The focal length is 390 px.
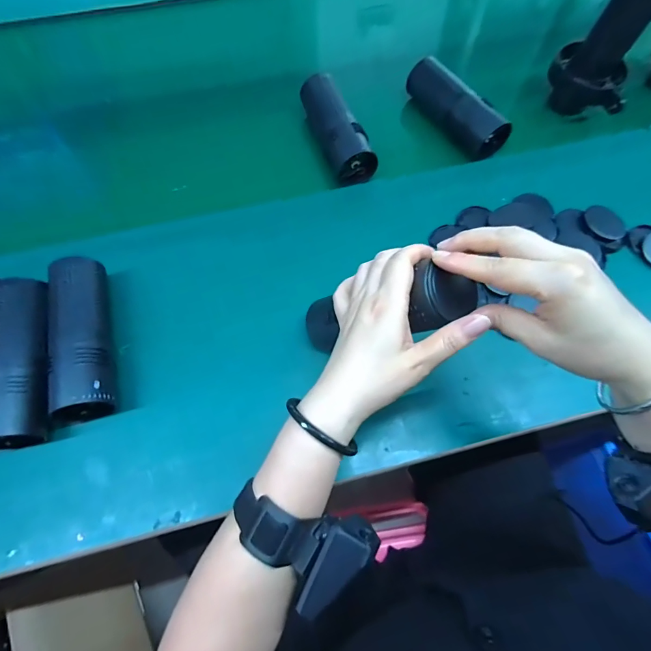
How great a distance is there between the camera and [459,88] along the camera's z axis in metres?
0.533

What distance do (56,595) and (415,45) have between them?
2404 millimetres

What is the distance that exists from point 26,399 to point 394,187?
1.648ft

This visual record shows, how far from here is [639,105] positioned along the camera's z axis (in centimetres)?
64.6

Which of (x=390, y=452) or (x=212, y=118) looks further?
(x=212, y=118)

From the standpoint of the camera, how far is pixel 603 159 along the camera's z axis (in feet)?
2.427

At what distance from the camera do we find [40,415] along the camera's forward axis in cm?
36.7

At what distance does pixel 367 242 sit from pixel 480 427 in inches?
10.85

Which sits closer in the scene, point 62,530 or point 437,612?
point 437,612

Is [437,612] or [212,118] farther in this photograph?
[212,118]

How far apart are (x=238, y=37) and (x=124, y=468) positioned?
1.703 metres

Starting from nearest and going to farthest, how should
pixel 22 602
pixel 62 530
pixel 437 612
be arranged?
pixel 437 612
pixel 62 530
pixel 22 602

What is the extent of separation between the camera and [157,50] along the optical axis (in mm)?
1450

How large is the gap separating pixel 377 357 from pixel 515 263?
104mm

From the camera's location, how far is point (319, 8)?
171.9cm

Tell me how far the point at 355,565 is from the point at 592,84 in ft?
2.197

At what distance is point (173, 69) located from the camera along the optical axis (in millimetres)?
1532

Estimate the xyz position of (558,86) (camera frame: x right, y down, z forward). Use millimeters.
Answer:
(332, -339, 553)

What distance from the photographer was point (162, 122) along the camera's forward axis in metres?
1.690

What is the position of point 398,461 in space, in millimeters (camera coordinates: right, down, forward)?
(70, 130, 371)

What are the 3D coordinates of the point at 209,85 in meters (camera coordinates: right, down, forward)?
(-0.470, -0.970, 1.574)

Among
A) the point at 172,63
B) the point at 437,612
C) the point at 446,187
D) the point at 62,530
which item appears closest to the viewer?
the point at 437,612

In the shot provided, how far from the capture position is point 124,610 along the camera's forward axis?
2.315 ft
